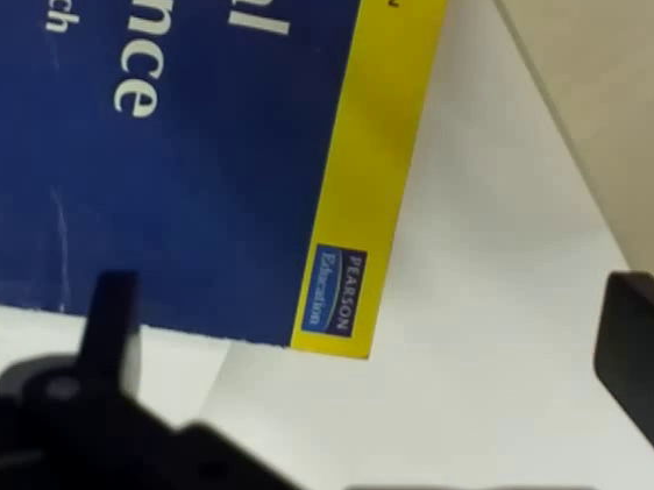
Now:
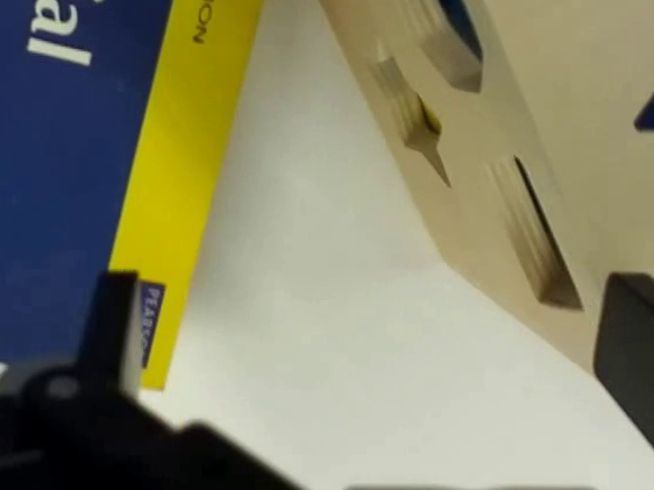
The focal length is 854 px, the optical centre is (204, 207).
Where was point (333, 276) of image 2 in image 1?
[522, 237]
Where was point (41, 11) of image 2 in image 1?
out of view
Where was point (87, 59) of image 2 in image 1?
[286, 29]
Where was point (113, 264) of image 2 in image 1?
[313, 241]
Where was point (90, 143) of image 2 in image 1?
[290, 113]
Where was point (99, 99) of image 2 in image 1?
[298, 69]
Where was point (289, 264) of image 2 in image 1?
[478, 227]
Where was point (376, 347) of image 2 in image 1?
[565, 308]
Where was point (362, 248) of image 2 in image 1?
[551, 207]
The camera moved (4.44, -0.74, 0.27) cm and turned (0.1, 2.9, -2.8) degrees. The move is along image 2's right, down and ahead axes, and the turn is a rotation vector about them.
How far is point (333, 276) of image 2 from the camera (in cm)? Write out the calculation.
Same point in image 1: (522, 237)
Lens distortion: small
With the camera's turn undone = (522, 237) rotated by (-0.1, -2.9, 2.8) degrees = (472, 252)
Disparity in x = 472 - 333 = 139 px
Pixels from centre = 472 - 204 = 268 px
Depth = (focal length * move right - pixels from centre * move ahead) / disparity = (854 * 4.44 - 268 * 0.27) / 139 = (3791.76 - 72.36) / 139 = 3719.4 / 139 = 26.8 cm
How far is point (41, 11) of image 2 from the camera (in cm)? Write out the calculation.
Same point in image 1: out of view, so can't triangulate
Estimated depth ≈ 22.6 cm
